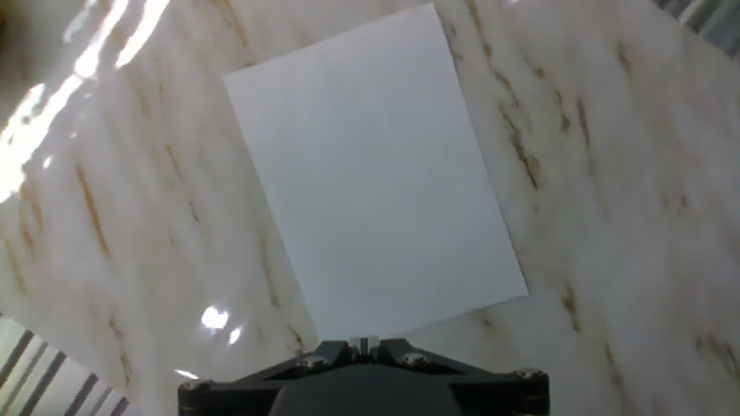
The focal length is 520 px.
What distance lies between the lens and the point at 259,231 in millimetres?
508

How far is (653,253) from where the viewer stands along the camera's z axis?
516mm

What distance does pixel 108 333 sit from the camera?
526 millimetres

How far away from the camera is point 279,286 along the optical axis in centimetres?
51.8

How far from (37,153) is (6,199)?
5.6 cm

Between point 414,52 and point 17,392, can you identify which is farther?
point 17,392

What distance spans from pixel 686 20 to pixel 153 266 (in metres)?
0.554

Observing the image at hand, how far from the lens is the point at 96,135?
493mm

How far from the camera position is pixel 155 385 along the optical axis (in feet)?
1.756

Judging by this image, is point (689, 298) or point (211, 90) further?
point (689, 298)

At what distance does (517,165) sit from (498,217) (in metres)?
0.053

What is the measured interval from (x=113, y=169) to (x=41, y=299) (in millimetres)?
154

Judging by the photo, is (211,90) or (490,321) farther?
(490,321)

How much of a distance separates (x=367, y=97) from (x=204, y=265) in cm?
22.8

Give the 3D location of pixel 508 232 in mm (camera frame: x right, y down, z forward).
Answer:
(132, 29, 512)

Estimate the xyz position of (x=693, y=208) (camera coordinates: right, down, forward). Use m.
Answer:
(0.310, 0.005, 0.509)

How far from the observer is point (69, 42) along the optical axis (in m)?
0.479

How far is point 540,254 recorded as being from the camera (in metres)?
0.514

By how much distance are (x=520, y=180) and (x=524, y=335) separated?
0.158 metres

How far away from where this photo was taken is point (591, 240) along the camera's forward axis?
1.682ft

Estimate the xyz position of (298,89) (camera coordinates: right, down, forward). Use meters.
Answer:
(-0.070, -0.106, 0.487)
